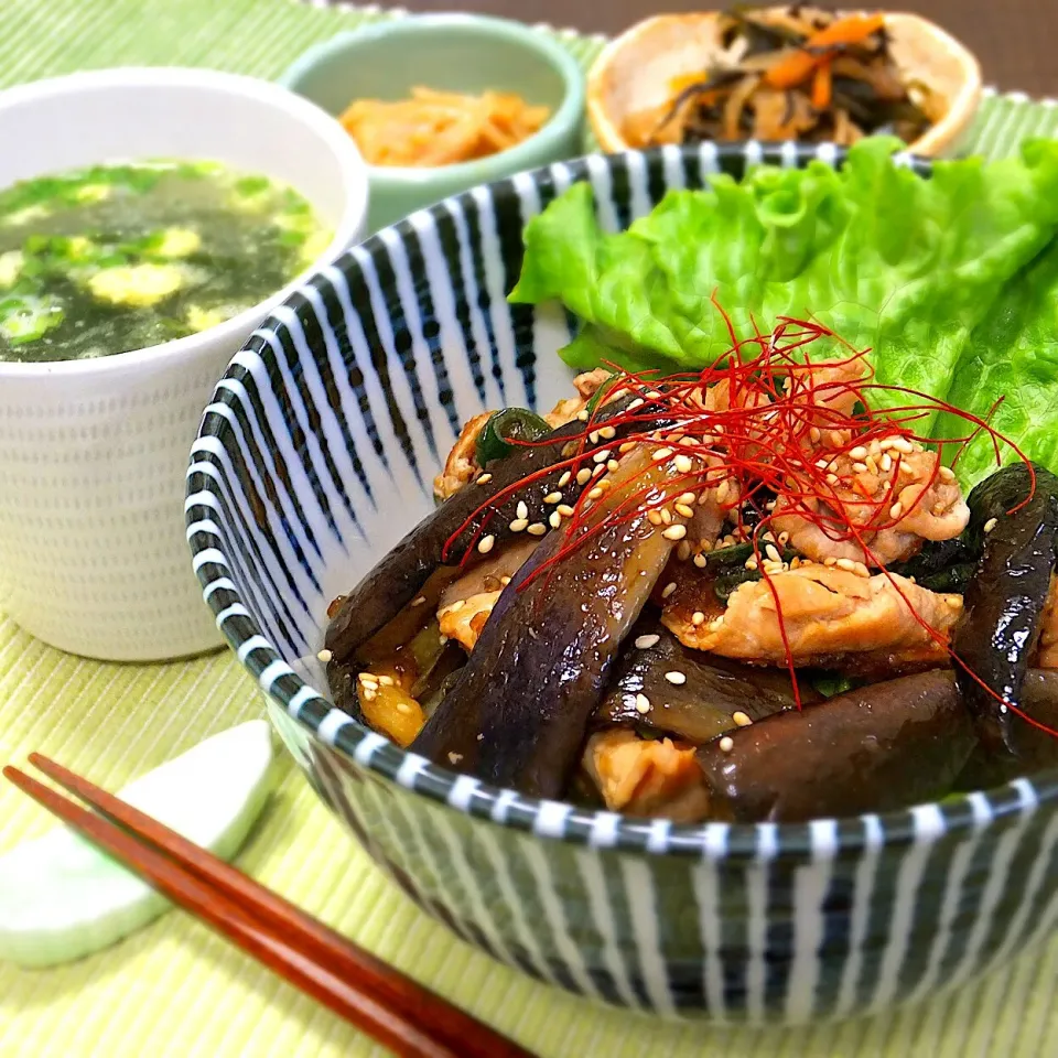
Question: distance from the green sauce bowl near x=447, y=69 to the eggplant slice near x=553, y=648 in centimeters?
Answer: 23.5 centimetres

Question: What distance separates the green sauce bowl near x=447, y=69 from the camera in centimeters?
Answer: 48.0 centimetres

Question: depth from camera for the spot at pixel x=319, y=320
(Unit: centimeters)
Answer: 32.8 centimetres

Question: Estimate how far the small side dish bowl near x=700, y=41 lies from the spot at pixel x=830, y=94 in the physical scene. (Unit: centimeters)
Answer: 4.4 centimetres

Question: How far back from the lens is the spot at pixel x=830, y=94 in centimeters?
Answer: 44.4 centimetres

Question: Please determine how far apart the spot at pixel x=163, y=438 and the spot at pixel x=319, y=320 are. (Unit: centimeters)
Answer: 3.6 centimetres

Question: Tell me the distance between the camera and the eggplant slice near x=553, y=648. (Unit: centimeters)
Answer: 29.5 centimetres

